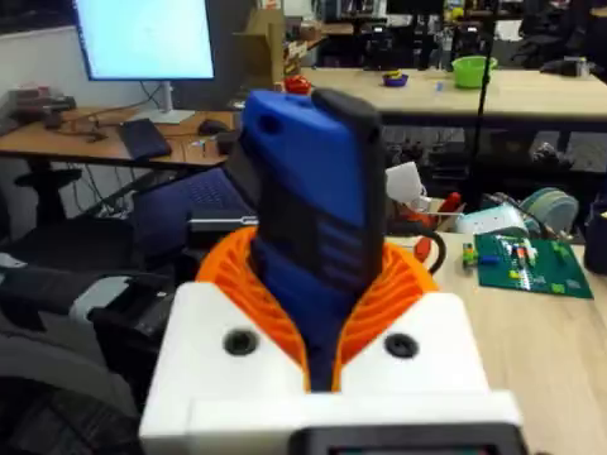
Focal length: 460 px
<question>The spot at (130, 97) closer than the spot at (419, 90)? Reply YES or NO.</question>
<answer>NO</answer>
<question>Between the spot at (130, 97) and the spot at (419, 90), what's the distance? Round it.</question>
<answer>Approximately 6 ft</answer>
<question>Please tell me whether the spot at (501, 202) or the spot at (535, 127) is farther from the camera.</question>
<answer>The spot at (535, 127)</answer>
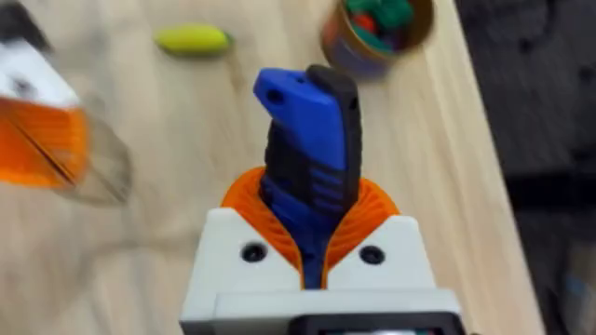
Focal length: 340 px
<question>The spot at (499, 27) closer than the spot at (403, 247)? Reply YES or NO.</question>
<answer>NO</answer>
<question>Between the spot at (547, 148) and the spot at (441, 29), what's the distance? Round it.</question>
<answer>Approximately 5 ft</answer>
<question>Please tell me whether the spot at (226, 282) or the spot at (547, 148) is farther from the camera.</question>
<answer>The spot at (547, 148)</answer>
